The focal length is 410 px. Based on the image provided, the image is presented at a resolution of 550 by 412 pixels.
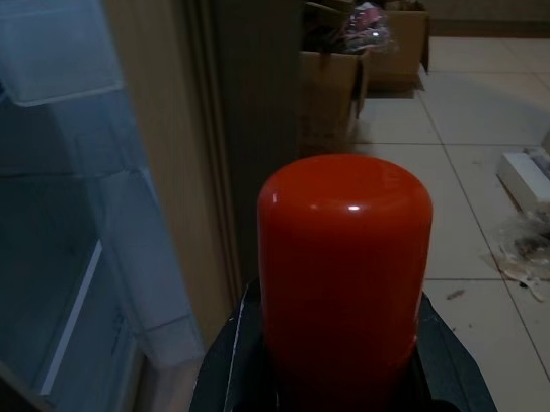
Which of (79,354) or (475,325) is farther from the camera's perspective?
(475,325)

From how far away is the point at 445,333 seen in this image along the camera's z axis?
7.4 cm

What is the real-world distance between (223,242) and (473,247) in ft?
2.946

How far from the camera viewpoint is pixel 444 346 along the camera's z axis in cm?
7.1

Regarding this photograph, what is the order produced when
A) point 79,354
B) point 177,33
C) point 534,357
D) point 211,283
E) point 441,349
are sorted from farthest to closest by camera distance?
point 534,357 → point 79,354 → point 211,283 → point 177,33 → point 441,349

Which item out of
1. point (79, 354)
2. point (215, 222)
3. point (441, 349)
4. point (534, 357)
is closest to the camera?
point (441, 349)

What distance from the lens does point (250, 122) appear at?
23.5 centimetres

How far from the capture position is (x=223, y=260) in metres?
0.324

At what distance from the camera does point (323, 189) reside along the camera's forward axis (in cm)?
6.3

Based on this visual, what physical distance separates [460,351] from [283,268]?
3.7 centimetres

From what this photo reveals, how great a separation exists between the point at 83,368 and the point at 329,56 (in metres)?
0.854

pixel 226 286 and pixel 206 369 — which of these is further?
pixel 226 286

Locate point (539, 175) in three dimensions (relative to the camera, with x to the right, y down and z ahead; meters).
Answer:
(0.710, -0.082, 1.082)

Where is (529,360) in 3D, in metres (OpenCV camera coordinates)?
(0.514, 0.313, 0.813)

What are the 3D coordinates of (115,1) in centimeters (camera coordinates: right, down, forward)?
(-7.8, -10.1, 20.6)

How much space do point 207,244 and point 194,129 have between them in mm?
107

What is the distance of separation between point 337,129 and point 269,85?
0.967 m

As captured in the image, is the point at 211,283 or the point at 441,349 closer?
the point at 441,349

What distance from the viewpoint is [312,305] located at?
0.061m

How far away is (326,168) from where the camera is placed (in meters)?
0.069

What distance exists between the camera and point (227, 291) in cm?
35.1

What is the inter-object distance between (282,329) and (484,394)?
3.5 centimetres

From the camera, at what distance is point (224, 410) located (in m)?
0.062
